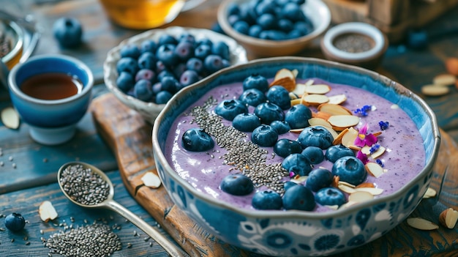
(1) Distance of the small bowl of chia seed at pixel (355,45) from camera < 200 cm?
Solution: Yes
(2) What's the distance to the white speckled bowl at pixel (156,35) from the camera position (centimetres)? Reply in plain English.
Solution: The camera is separated from the white speckled bowl at pixel (156,35) by 67.3 cm.
(3) Of the surface at (287,86) and the surface at (396,62), which one is farther from the camera? Reply in plain English.
Solution: In this photo, of the surface at (396,62) and the surface at (287,86), the more distant one is the surface at (396,62).
(4) depth of the ceramic bowl with blueberry at pixel (166,64)
Use centimetres. Reply in plain English.
Solution: The scene depth at the ceramic bowl with blueberry at pixel (166,64) is 62.8 cm.
(5) I'd like the distance from the camera to the blue ceramic cup at pixel (51,110). Use centimetres. Reply in plain English.
Solution: The blue ceramic cup at pixel (51,110) appears at a camera distance of 60.2 cm.
(6) i need the depth for the surface at (286,67)
Use centimetres. Reply in plain English.
Solution: Along the camera's viewing axis, the surface at (286,67) is 59.1 cm out.
